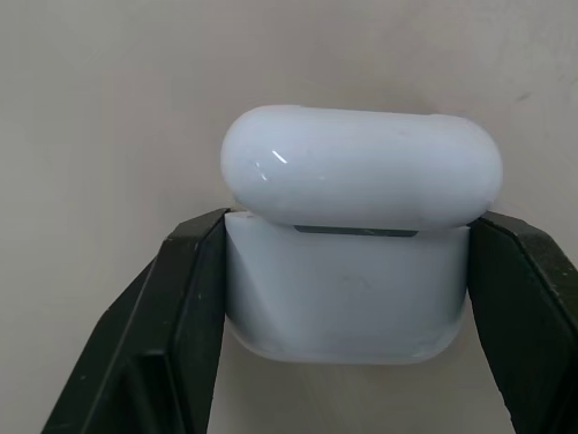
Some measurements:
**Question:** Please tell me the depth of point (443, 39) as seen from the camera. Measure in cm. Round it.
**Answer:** 11 centimetres

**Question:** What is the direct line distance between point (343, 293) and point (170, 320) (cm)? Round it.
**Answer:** 3 centimetres

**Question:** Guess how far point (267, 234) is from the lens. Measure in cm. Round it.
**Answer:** 9 centimetres

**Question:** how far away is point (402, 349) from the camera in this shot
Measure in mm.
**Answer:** 89 millimetres

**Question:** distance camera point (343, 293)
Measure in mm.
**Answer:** 87 millimetres

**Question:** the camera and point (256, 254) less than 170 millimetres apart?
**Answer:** yes

